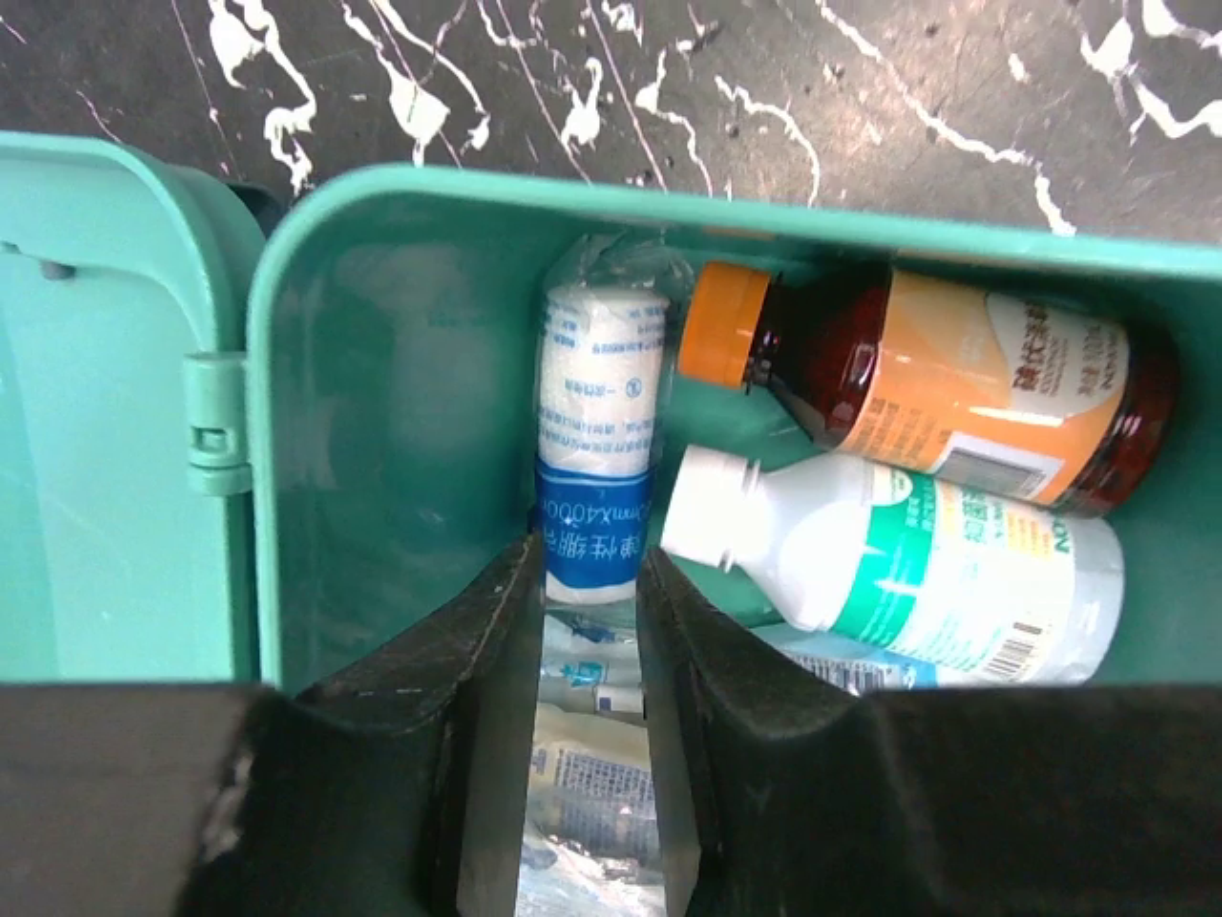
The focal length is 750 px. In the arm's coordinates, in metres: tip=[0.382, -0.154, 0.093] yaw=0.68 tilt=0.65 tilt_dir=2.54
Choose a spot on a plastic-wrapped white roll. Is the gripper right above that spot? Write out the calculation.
Plastic-wrapped white roll: at (604, 333)
Spot straight below the gripper: (626, 499)
Error right in the picture ≈ -0.005 m
Error up in the picture ≈ 0.041 m
Picture right, in the arm's axes = (cos(yaw), sin(yaw)) = (cos(0.68), sin(0.68)) = (0.778, 0.629)
Picture up, in the arm's axes = (-sin(yaw), cos(yaw)) = (-0.629, 0.778)
Move = error right · picture right + error up · picture up = -0.005 · (0.778, 0.629) + 0.041 · (-0.629, 0.778) = (-0.030, 0.029) m
Target = tip + move = (0.382, -0.154) + (-0.030, 0.029) = (0.352, -0.125) m
Distance to move = √((-0.030)² + 0.029²) = 0.042 m
Lined up (within 0.02 m)? 0.042 ≥ 0.02, so no
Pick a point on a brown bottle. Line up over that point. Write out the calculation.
Brown bottle: at (999, 392)
Spot straight below the gripper: (626, 499)
Error right in the picture ≈ 0.078 m
Error up in the picture ≈ 0.033 m
Picture right, in the arm's axes = (cos(yaw), sin(yaw)) = (cos(0.68), sin(0.68)) = (0.778, 0.629)
Picture up, in the arm's axes = (-sin(yaw), cos(yaw)) = (-0.629, 0.778)
Move = error right · picture right + error up · picture up = 0.078 · (0.778, 0.629) + 0.033 · (-0.629, 0.778) = (0.040, 0.075) m
Target = tip + move = (0.382, -0.154) + (0.040, 0.075) = (0.422, -0.079) m
Distance to move = √(0.040² + 0.075²) = 0.085 m
Lined up to begin with (within 0.02 m)? 0.085 ≥ 0.02, so no
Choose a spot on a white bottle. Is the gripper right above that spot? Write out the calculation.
White bottle: at (990, 587)
Spot straight below the gripper: (626, 499)
Error right in the picture ≈ 0.082 m
Error up in the picture ≈ -0.010 m
Picture right, in the arm's axes = (cos(yaw), sin(yaw)) = (cos(0.68), sin(0.68)) = (0.778, 0.629)
Picture up, in the arm's axes = (-sin(yaw), cos(yaw)) = (-0.629, 0.778)
Move = error right · picture right + error up · picture up = 0.082 · (0.778, 0.629) + (-0.010) · (-0.629, 0.778) = (0.070, 0.044) m
Target = tip + move = (0.382, -0.154) + (0.070, 0.044) = (0.452, -0.110) m
Distance to move = √(0.070² + 0.044²) = 0.083 m
Lined up (within 0.02 m)? 0.083 ≥ 0.02, so no
